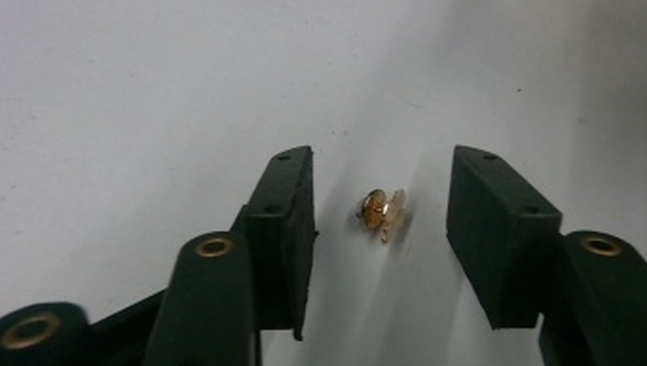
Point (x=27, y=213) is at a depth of 12.0 centimetres.
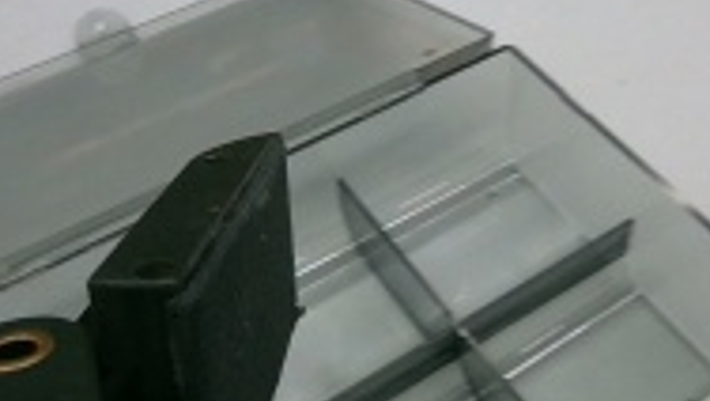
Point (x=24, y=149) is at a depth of 29.5 centimetres.
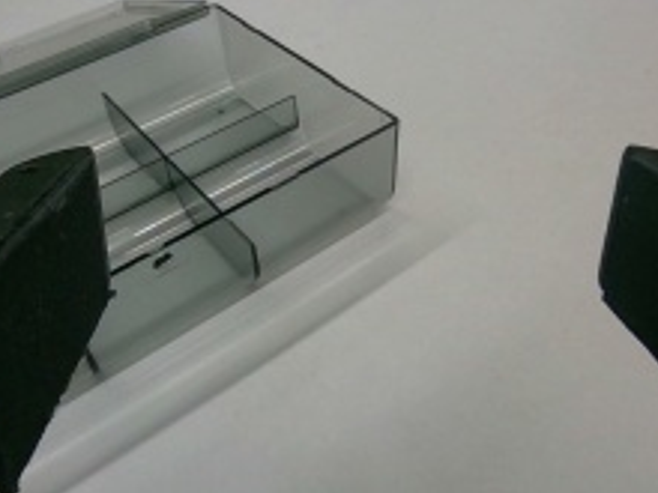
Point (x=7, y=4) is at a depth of 41.6 centimetres.
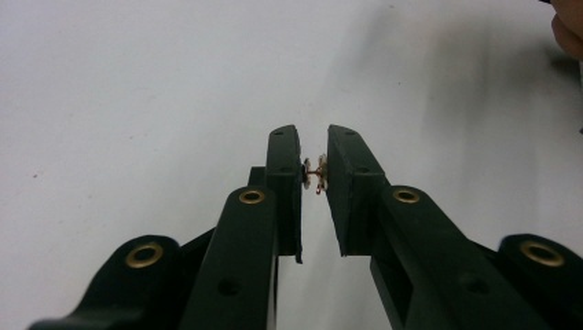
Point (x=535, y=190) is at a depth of 15.9 centimetres.
